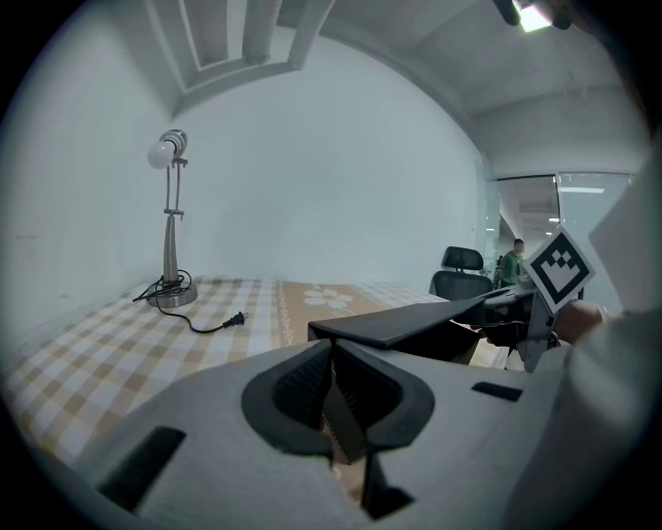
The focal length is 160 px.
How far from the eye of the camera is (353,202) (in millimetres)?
704

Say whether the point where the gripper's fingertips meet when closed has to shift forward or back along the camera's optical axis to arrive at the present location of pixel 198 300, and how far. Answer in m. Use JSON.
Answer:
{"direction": "forward", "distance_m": 0.250}

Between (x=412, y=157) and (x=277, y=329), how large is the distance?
3.753ft

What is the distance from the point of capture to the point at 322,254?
2.249ft

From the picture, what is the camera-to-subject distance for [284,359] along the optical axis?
75 millimetres

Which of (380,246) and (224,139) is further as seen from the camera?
(380,246)

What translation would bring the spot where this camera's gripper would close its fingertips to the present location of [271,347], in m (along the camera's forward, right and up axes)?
(0.137, -0.113, -0.095)

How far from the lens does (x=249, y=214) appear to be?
1.807 ft

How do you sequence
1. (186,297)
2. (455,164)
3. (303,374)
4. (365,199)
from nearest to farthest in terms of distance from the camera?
(303,374), (186,297), (365,199), (455,164)

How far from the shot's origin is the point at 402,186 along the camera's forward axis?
807 mm

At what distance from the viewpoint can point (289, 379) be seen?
62 millimetres

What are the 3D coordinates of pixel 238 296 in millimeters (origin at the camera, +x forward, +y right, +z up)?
(444, -290, -104)

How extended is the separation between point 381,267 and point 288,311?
0.583 m

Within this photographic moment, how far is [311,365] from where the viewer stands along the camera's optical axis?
77mm

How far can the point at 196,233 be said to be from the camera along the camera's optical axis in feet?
1.582

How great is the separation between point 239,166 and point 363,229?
2.007 ft

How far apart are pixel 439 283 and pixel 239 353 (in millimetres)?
1248

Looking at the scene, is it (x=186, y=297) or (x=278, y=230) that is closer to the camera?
(x=186, y=297)

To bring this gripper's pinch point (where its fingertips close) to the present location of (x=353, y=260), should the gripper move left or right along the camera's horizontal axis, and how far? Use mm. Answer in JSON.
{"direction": "right", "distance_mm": 102}

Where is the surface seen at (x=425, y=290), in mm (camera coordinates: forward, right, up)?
(1019, 687, -194)

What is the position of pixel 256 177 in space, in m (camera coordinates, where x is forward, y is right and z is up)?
(0.534, -0.293, 0.339)

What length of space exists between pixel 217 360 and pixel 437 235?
128.4 cm

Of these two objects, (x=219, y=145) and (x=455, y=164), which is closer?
(x=219, y=145)

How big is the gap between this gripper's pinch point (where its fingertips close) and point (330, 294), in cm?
46.2

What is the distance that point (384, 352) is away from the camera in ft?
0.277

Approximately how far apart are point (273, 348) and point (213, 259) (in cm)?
47.8

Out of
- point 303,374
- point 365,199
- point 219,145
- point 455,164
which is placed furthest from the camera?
point 455,164
